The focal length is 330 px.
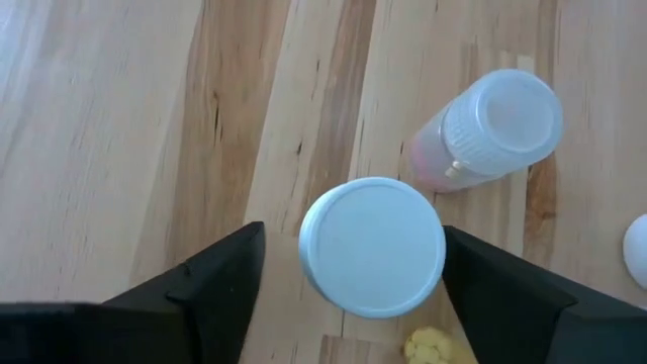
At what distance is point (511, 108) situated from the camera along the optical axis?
4.04 inches

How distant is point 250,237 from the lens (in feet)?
0.310

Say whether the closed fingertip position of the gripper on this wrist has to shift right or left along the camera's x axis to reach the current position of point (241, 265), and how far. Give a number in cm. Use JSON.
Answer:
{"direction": "left", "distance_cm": 3.3}

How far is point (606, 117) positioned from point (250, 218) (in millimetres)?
189

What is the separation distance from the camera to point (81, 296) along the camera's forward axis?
0.139 m

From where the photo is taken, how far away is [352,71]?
0.541 ft

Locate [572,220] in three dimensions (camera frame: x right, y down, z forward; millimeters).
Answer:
(121, 18, 159)

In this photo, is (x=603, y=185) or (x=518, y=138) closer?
(x=518, y=138)

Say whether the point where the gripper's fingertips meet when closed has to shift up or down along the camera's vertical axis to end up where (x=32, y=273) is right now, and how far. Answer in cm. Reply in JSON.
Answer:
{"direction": "down", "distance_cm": 1.9}

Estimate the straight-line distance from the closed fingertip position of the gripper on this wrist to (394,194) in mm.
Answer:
34

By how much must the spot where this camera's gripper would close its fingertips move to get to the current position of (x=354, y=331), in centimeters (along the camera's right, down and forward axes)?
(0.3, 4.6, 3.5)

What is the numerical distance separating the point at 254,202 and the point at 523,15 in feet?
0.573

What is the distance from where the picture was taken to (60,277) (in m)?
0.140

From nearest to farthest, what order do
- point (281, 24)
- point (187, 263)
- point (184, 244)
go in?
point (187, 263), point (184, 244), point (281, 24)

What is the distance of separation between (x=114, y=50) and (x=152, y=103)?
34mm

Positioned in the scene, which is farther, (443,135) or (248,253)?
(443,135)

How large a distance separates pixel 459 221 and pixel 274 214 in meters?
0.087

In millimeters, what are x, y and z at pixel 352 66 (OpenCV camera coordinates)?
(13, -60, 165)

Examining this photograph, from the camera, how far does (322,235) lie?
0.080 meters

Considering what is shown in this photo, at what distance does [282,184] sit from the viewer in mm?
153

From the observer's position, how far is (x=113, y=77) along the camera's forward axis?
0.513ft

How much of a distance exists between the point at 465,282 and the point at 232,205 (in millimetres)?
103

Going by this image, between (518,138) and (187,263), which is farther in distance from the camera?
(518,138)

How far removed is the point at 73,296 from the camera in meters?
0.139

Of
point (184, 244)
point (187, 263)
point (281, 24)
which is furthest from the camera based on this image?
point (281, 24)

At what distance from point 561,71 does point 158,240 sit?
0.219 m

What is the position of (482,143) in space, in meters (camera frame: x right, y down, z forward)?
(0.050, -0.013, 0.104)
